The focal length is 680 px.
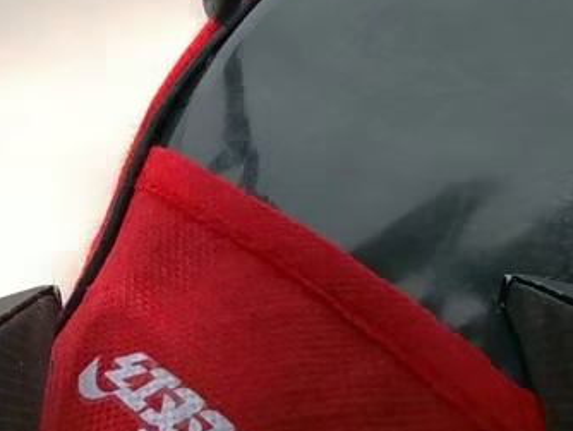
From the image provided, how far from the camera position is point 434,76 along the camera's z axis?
123 millimetres

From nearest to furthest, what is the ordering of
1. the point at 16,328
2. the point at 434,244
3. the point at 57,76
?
1. the point at 16,328
2. the point at 434,244
3. the point at 57,76

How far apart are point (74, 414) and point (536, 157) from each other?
84mm

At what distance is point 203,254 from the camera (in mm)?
112

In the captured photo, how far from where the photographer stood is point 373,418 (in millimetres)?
96

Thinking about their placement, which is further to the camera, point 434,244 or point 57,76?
point 57,76

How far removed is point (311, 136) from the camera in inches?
4.82

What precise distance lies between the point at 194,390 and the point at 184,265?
2.2 cm

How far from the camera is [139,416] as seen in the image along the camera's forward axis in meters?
0.097

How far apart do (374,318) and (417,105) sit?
0.133 ft

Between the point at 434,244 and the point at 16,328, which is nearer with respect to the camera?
the point at 16,328

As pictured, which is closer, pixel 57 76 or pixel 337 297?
pixel 337 297

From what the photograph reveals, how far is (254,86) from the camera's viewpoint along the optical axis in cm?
12.8

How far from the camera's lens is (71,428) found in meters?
0.093

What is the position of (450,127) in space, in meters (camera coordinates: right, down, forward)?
(0.027, -0.015, 0.119)

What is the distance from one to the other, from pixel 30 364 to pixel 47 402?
1.2 cm

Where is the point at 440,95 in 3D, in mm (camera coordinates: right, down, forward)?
(26, -21, 122)

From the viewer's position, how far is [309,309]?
10.4cm

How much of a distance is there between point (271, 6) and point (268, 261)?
0.182 feet

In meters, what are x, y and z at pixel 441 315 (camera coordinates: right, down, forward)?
(0.022, 0.015, 0.101)

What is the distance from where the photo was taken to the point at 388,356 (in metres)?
0.100

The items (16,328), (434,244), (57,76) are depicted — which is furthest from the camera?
(57,76)

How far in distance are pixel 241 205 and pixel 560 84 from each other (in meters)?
0.058
